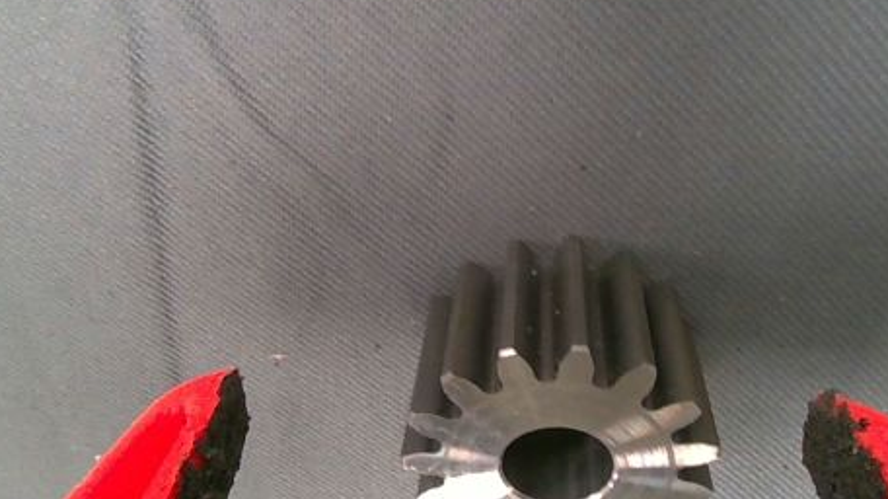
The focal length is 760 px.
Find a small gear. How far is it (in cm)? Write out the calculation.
Location: (554, 455)
Opposite edges: (418, 373), (712, 431)
Size in pixels = sqrt((712 - 418)^2 + (431 - 373)^2) = 300 px
Real size ≈ 3.9 cm
Depth = focal length * real size / size in pixels = 760 * 3.9 / 300 = 9.9 cm
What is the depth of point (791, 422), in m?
0.129
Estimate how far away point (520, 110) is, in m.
0.103
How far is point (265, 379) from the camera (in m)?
0.134
